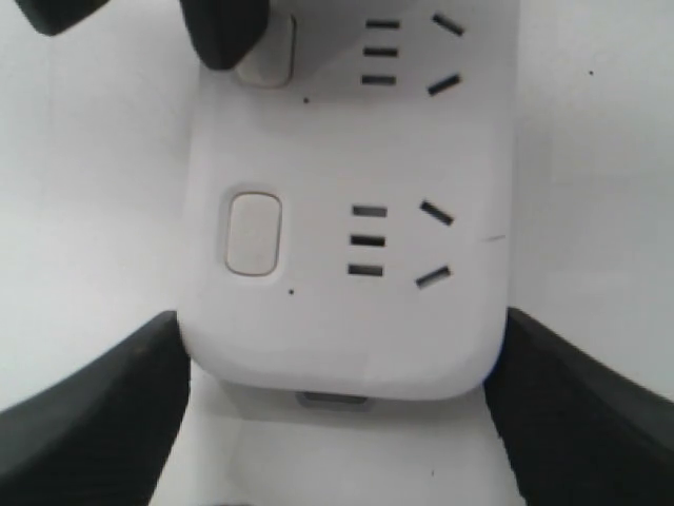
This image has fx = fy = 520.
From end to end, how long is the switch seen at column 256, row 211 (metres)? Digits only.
0.018
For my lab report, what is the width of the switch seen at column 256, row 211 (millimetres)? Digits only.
11
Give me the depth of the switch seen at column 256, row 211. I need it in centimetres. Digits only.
11.3
